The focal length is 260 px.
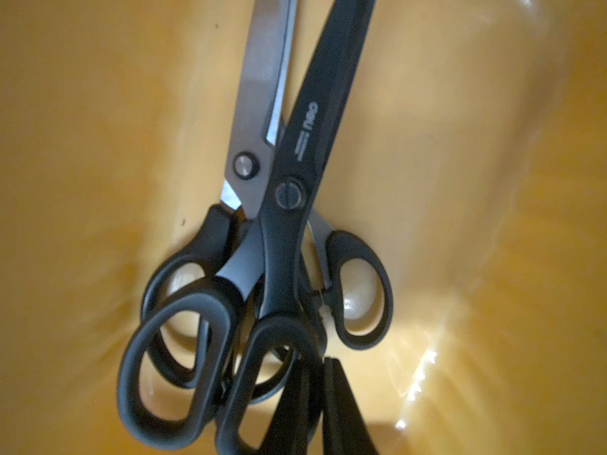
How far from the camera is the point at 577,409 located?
72 mm

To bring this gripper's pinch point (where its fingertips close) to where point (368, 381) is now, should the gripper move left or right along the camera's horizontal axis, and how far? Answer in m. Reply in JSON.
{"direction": "right", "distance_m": 0.027}

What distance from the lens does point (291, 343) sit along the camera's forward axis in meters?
0.08

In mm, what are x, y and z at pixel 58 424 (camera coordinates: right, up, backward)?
(-77, -58, -84)

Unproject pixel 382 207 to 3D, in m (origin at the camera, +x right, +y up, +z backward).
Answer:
(0.033, 0.008, -0.105)

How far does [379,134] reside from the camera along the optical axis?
9.8 cm

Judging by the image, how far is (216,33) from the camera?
0.09 metres

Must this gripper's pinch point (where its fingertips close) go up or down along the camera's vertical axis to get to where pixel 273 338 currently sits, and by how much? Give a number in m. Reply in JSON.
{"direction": "up", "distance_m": 0.019}

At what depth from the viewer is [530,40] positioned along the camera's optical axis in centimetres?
9.0

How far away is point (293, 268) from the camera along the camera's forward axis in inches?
3.09

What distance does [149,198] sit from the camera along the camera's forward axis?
0.09m

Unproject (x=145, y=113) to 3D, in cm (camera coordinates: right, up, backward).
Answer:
(-4.8, 3.2, -8.0)

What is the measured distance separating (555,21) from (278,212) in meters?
0.12

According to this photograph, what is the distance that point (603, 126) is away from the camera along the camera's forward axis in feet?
0.27

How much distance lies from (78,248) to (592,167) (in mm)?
164

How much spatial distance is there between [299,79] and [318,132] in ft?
0.11

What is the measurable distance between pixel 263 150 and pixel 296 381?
6.8cm

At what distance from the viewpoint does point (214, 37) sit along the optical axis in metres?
0.09

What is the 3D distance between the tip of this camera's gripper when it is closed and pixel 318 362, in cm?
1.9

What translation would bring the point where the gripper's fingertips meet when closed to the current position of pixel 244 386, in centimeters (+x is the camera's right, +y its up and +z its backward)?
(-2.3, 0.6, 1.7)

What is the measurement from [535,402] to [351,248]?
3.10 inches

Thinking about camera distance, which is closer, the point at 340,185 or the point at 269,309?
the point at 269,309

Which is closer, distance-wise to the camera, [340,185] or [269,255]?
[269,255]

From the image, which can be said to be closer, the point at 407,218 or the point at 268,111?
the point at 268,111

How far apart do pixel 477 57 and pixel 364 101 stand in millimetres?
45
